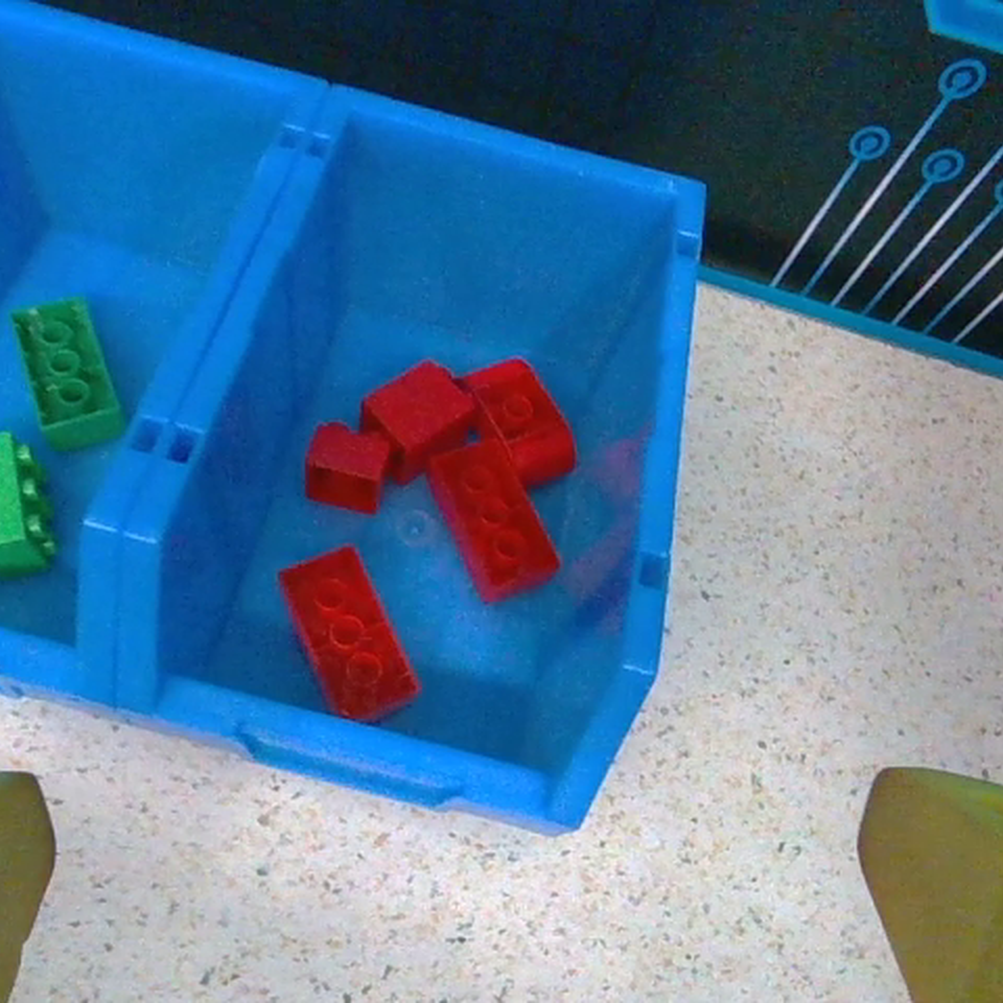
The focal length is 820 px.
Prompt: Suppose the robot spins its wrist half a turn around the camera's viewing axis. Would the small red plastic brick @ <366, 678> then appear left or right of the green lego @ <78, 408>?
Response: left

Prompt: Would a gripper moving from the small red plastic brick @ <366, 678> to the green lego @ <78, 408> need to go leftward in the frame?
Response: yes

